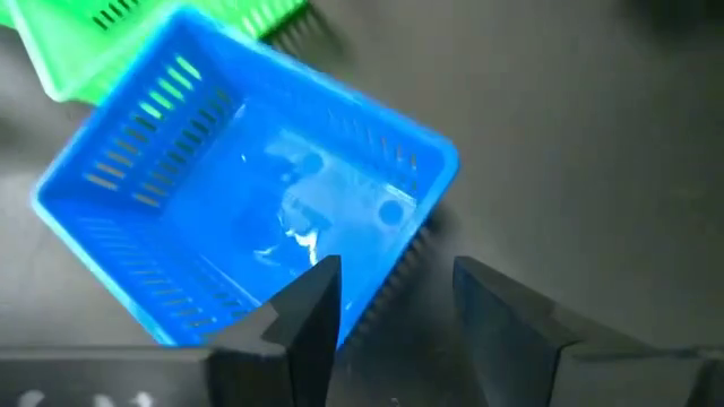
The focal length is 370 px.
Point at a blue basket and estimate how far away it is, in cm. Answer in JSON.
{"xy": [238, 171], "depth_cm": 20.7}
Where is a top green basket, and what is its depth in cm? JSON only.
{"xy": [84, 35], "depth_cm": 23.3}
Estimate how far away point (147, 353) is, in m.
0.04
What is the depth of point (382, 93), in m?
0.20
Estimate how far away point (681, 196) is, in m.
0.16
